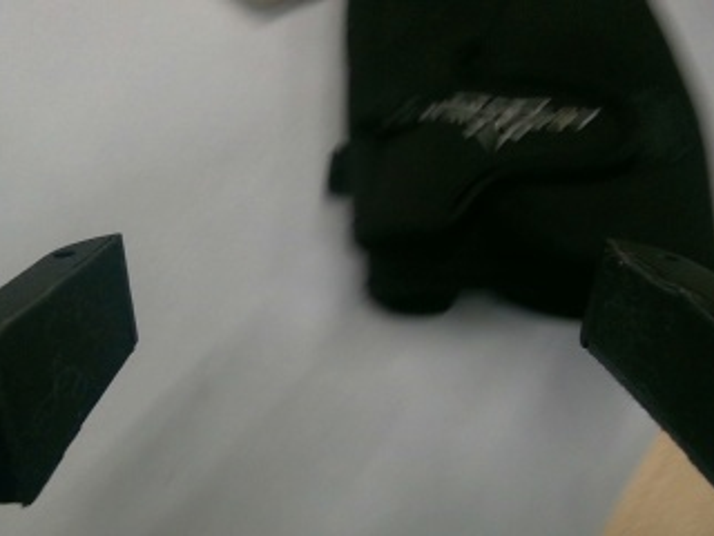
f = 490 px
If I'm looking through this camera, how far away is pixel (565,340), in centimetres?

Around 14.6 centimetres.

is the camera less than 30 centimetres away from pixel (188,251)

yes

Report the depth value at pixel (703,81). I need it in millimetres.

208 millimetres from the camera.

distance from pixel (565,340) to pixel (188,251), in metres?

My estimate is 0.115 metres.

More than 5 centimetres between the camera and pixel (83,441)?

yes

